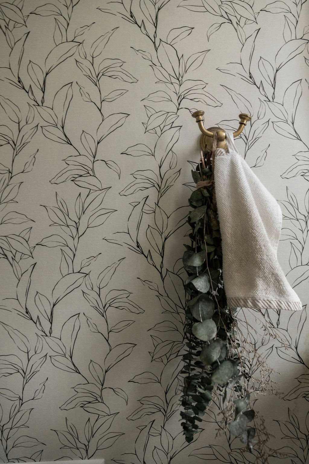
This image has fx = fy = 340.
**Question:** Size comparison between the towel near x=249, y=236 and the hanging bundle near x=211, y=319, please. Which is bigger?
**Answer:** The hanging bundle.

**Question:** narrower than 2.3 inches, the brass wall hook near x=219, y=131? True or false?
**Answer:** False.

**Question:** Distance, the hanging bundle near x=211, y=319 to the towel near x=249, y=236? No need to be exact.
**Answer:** About 6 inches.

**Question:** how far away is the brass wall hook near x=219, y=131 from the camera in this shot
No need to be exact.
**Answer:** About 24 inches.

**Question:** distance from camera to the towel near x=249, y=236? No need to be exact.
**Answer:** About 22 inches.

